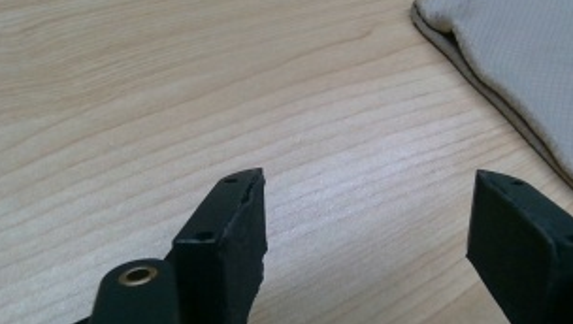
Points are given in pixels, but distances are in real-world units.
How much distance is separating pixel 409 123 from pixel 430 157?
1.7 centimetres

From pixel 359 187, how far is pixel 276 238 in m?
0.035

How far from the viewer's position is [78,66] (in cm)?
16.7

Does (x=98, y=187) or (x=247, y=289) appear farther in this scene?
(x=98, y=187)

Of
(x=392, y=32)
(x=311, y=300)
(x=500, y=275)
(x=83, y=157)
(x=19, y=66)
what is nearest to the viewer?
(x=500, y=275)

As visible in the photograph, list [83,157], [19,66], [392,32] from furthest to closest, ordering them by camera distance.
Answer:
1. [392,32]
2. [19,66]
3. [83,157]

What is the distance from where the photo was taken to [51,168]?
141 mm

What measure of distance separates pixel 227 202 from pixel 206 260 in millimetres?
15

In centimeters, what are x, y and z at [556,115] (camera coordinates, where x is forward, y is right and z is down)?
(16.8, 11.8, -2.0)

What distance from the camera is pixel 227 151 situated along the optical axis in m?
0.149

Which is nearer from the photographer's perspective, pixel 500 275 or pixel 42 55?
pixel 500 275

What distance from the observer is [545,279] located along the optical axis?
65 millimetres

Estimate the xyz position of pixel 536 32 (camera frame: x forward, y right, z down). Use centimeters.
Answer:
(20.2, 13.0, -6.7)

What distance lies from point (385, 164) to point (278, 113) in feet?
0.150

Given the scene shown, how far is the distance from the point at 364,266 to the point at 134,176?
81 mm

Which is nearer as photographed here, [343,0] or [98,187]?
[98,187]

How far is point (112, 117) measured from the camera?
0.154 meters

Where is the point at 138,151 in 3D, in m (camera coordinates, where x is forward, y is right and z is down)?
(0.147, -0.050, -0.003)

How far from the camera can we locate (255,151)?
150 mm

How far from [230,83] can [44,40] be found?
0.250 ft

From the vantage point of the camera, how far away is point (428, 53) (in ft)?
0.615

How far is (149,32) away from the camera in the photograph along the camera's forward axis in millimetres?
181

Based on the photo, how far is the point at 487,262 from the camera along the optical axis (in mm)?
84
